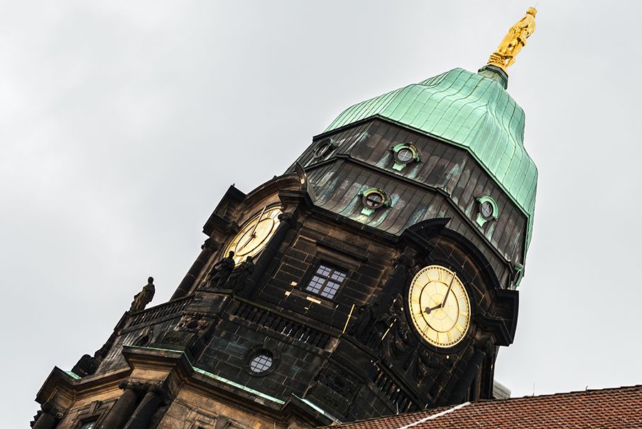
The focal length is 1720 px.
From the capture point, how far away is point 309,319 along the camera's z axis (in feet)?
155

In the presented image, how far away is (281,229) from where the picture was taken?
49708 millimetres

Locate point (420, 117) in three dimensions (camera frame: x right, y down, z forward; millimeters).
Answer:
(3233, -3132, 55756)

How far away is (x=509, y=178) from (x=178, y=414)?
15.7m

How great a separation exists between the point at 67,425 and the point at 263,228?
8.41 metres

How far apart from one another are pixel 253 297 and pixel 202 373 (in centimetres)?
326

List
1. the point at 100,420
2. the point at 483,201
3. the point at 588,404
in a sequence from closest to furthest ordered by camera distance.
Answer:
the point at 588,404
the point at 100,420
the point at 483,201

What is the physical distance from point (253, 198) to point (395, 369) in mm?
8264

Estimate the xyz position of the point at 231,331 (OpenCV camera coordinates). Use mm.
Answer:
(-2427, 3160, 47039)

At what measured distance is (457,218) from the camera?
2062 inches

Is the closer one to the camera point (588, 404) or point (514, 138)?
point (588, 404)

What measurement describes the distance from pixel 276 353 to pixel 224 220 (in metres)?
7.31

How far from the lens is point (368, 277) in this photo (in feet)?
160

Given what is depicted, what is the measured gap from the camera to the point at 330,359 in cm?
4595

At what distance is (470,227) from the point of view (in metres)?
52.6

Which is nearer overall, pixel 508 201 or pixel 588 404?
pixel 588 404

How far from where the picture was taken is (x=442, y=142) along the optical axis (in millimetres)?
54688

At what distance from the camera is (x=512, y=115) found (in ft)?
197

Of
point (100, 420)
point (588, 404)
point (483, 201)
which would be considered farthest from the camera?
point (483, 201)

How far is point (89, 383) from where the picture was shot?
4748 cm

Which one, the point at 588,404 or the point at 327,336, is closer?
the point at 588,404

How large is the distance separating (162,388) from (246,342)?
2.79 m

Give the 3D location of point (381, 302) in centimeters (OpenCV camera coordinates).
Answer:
(166, 244, 4768)
